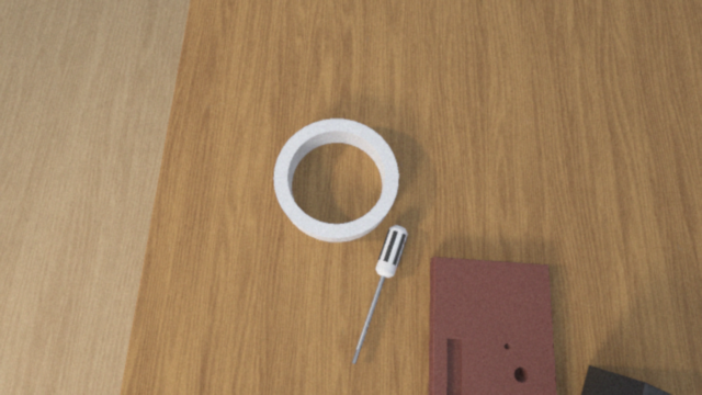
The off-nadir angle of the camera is 14 deg.
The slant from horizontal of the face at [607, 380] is 90 deg.
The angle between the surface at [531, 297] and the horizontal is 0 deg.
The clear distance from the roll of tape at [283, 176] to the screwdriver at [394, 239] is 0.9cm.
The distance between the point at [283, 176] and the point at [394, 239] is 9.9cm.
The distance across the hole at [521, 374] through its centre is 1.0cm.
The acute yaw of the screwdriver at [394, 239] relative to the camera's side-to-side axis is 70 deg.
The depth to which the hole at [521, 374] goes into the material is 1.1cm.
